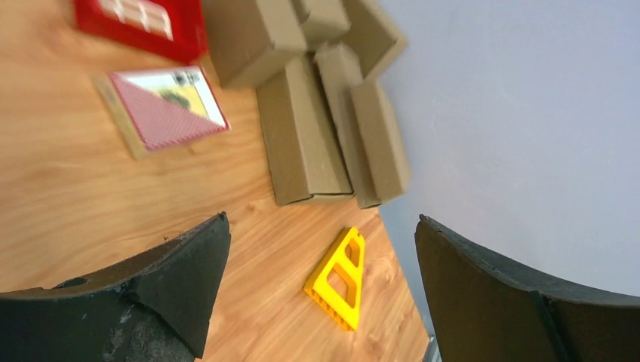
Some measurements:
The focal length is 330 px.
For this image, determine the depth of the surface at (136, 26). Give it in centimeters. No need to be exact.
26cm
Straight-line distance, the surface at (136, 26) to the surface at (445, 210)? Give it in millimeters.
502mm
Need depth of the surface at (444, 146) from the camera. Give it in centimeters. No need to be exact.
54cm
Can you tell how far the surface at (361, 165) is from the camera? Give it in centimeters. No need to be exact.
40cm
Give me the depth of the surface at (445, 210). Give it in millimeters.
564mm
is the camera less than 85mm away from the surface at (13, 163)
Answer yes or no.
no
